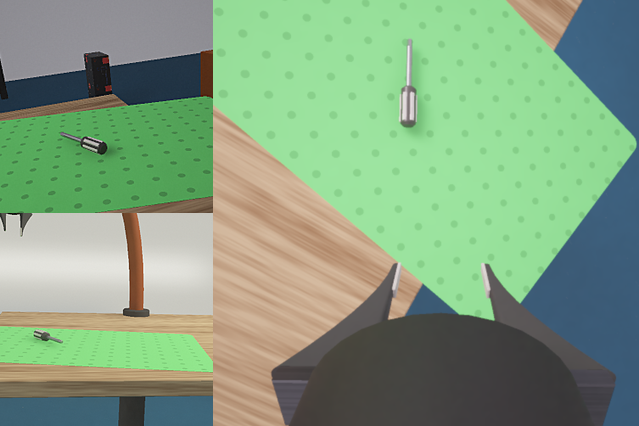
the spot at pixel x=327, y=142 camera depth ... 40 cm
the screwdriver located at x=408, y=93 depth estimate ... 40 cm
measured depth of the spot at pixel x=377, y=109 ... 41 cm
point-to-point distance the screwdriver located at x=408, y=93–the spot at pixel x=416, y=223 ... 16 cm
